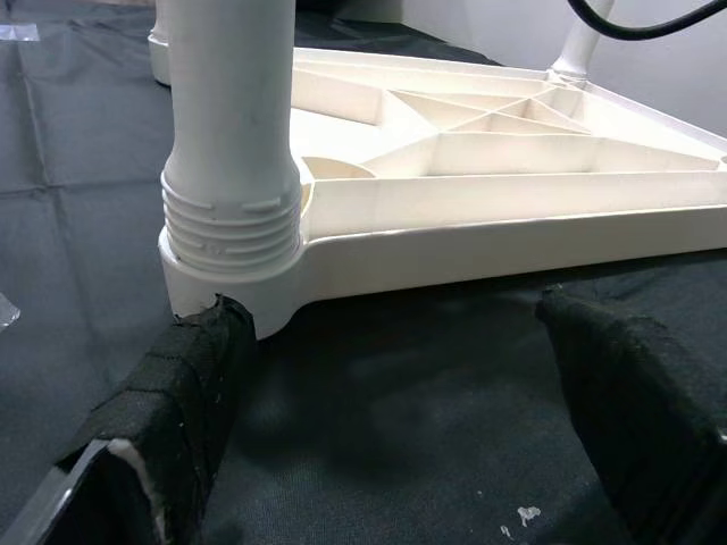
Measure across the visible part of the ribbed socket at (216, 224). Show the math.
Physical size: about 4.2 cm
Edges: (166, 221), (297, 231)
Size in pixels = sqrt((297 - 166)^2 + (231 - 221)^2) = 131 px
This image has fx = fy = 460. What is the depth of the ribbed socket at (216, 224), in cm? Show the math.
Depth = focal length * physical size / size in pixels = 460 * 4.2 / 131 = 14.7 cm
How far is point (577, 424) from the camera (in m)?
0.087
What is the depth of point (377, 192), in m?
0.188
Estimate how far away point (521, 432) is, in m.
0.174
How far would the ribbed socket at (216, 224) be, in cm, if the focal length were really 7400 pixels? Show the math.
Depth = focal length * physical size / size in pixels = 7400 * 4.2 / 131 = 237.3 cm
